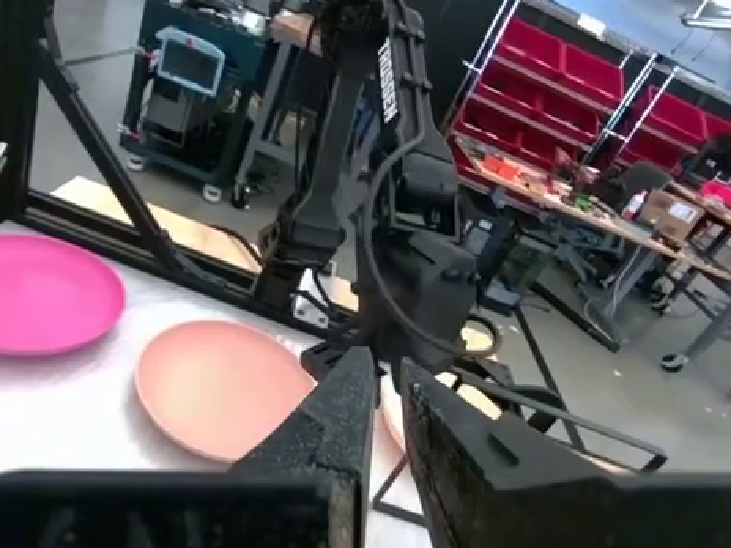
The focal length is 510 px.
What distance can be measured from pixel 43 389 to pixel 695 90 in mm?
4828

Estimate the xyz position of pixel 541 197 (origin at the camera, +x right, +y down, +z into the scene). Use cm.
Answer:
(92.7, -40.6, 279.1)

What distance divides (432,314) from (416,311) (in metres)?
0.01

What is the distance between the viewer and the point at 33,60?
0.51m

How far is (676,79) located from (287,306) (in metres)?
4.42

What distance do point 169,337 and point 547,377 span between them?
235.8 cm

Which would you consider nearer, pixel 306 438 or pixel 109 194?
pixel 306 438

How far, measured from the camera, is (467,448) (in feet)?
0.22

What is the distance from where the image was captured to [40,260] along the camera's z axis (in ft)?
1.80

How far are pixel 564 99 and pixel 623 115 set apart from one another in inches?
23.23

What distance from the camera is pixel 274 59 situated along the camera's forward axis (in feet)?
7.93

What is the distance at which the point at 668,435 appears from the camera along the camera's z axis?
2.57 meters

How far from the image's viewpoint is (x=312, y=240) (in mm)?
625

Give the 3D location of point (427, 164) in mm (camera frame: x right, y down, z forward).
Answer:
(50, -90, 428)

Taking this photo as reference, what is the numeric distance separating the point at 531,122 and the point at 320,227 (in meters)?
3.39

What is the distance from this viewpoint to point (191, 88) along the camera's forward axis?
2.31 meters

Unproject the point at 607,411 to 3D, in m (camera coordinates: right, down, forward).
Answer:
(1.164, 0.668, 2.544)

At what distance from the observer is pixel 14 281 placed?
0.52 meters

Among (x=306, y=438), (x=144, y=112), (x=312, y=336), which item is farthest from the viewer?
(x=144, y=112)

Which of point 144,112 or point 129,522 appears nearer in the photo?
point 129,522

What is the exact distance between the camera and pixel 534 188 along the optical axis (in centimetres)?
285.9

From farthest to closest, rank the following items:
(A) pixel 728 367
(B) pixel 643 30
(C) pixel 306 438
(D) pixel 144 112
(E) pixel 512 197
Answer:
(B) pixel 643 30 → (A) pixel 728 367 → (E) pixel 512 197 → (D) pixel 144 112 → (C) pixel 306 438

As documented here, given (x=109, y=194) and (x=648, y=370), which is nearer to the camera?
(x=109, y=194)
